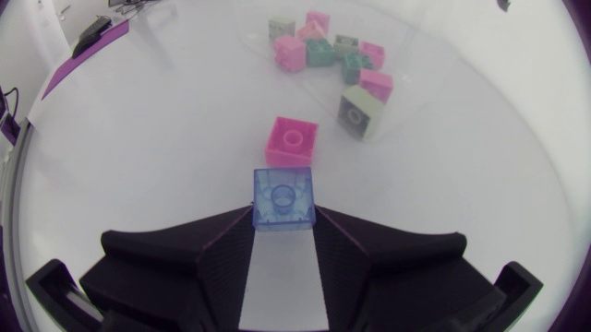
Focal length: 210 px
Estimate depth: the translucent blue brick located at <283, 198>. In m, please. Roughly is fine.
0.10
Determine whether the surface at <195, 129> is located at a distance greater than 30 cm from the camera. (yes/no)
No
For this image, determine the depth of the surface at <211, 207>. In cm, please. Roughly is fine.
14
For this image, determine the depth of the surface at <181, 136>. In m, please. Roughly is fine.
0.17
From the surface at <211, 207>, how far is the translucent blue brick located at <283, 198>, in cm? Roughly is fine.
7
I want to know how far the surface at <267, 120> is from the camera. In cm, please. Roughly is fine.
18
